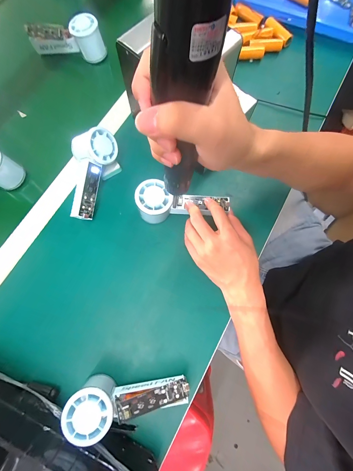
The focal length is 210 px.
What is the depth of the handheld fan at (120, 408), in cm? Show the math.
Edges: (61, 430), (184, 375)
Real size ≈ 17.5 cm
Size in pixels = √((184 − 61)² + (430 − 375)²) = 135 px
Distance from the camera = focal length × real size ÷ size in pixels = 210 × 17.5 ÷ 135 = 27.2 cm
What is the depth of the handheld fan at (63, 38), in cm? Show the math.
Edges: (28, 38), (102, 38)
Real size ≈ 15.6 cm
Size in pixels = 102 − 28 = 74 px
Distance from the camera = focal length × real size ÷ size in pixels = 210 × 15.6 ÷ 74 = 44.3 cm
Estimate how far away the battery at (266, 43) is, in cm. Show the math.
Edges: (249, 44), (283, 44)
Real size ≈ 7.4 cm
Size in pixels = 283 − 249 = 34 px
Distance from the camera = focal length × real size ÷ size in pixels = 210 × 7.4 ÷ 34 = 45.7 cm
